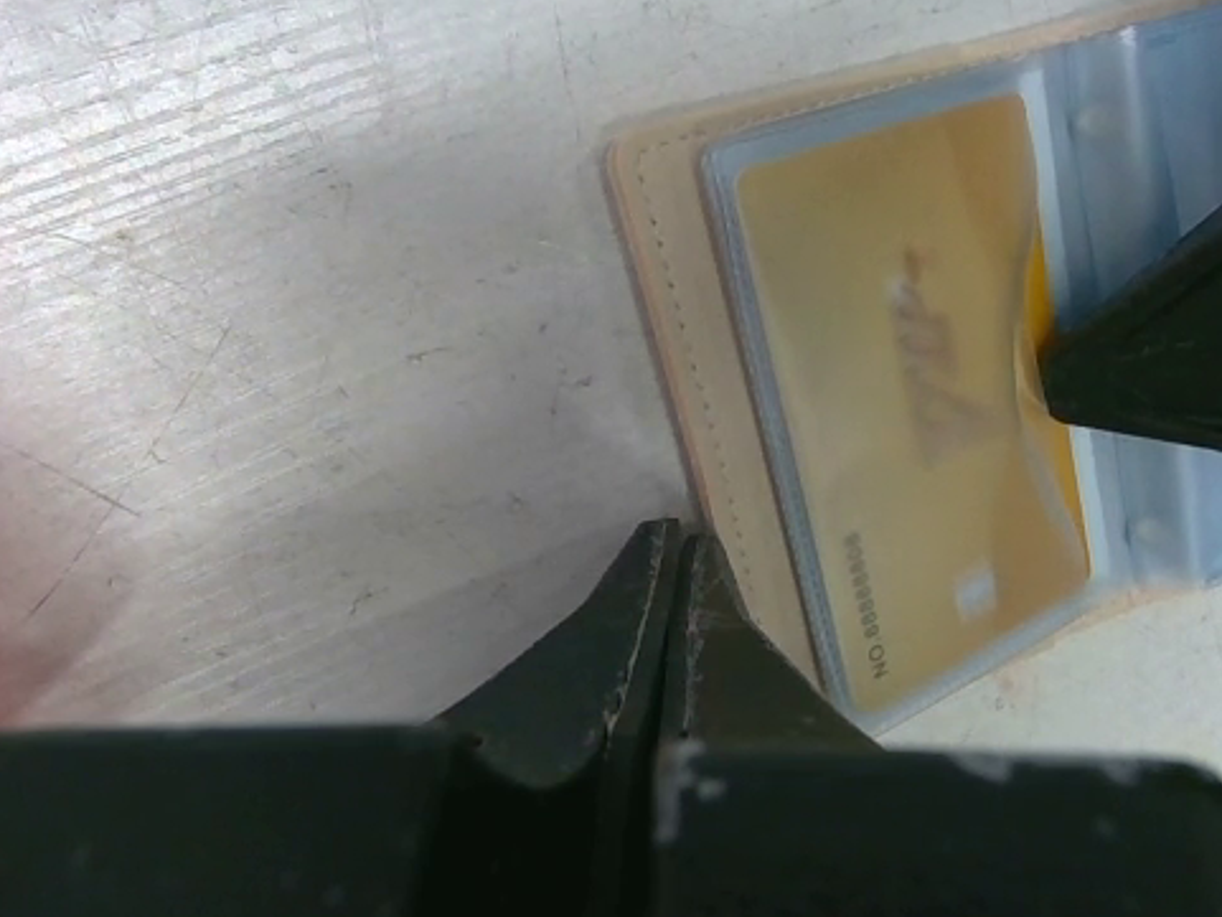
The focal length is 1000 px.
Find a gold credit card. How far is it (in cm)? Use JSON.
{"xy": [903, 298], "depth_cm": 15.3}
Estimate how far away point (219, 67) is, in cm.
12.0
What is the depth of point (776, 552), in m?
0.16
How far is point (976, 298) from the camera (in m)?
0.16
